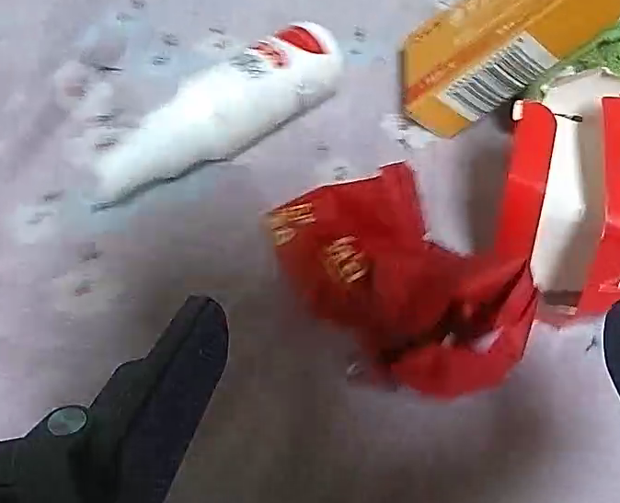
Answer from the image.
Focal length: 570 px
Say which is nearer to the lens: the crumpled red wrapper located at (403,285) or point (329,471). The crumpled red wrapper located at (403,285)
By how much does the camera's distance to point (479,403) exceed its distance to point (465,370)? 4.8 centimeters
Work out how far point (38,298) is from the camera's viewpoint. 16.1 centimeters
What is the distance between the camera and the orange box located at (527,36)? 16.9 centimeters
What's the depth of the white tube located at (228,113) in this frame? 18.0 centimeters
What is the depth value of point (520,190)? 15.3 centimeters
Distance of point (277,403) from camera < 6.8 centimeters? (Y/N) N
